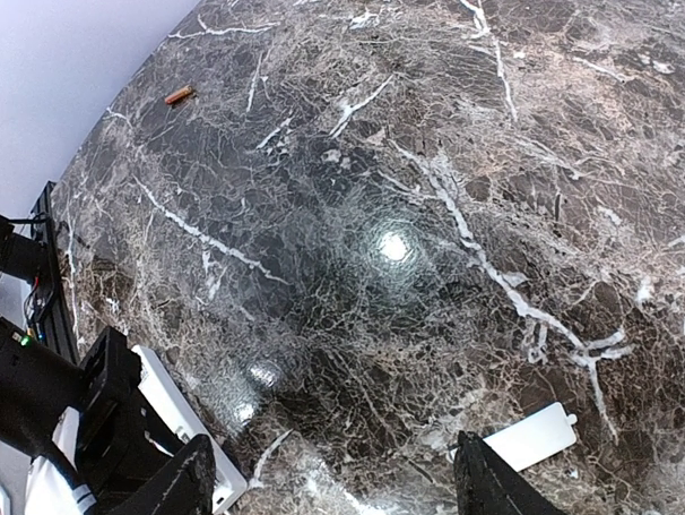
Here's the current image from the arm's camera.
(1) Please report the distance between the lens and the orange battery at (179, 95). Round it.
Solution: 16 inches.
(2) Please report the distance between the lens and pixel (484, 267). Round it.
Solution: 8 inches.
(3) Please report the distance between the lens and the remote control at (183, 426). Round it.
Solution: 9 inches.
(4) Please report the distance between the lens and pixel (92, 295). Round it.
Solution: 15 inches.
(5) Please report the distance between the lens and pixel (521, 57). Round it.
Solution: 9 inches.
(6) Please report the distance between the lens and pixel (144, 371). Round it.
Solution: 11 inches.
